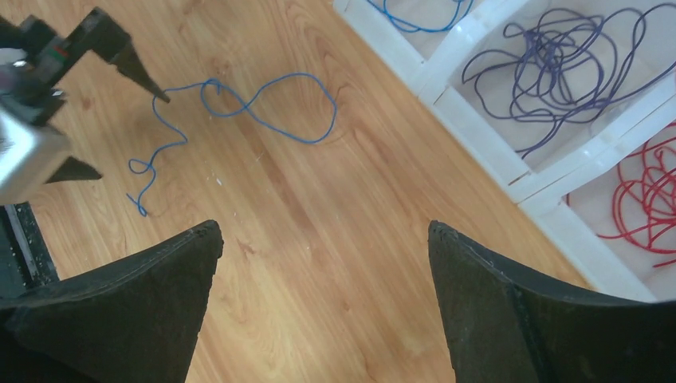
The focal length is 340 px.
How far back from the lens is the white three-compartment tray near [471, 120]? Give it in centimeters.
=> 27.2 centimeters
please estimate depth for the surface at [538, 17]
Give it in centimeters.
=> 30.4 centimeters
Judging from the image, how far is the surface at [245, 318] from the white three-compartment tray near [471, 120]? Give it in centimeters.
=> 27.2 centimeters
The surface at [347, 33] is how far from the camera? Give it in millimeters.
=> 348 millimeters
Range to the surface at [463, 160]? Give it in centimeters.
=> 31.2 centimeters
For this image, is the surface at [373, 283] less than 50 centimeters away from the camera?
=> Yes
